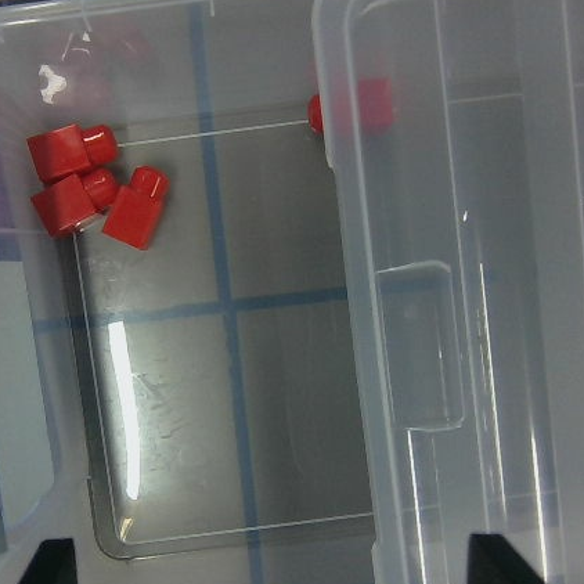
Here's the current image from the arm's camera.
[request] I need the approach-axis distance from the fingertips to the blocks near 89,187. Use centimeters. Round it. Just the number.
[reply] 31
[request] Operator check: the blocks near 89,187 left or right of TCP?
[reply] left
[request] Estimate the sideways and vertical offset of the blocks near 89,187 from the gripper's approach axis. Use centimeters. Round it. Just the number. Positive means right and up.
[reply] (-11, 12)
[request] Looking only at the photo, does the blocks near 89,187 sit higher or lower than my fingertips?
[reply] higher
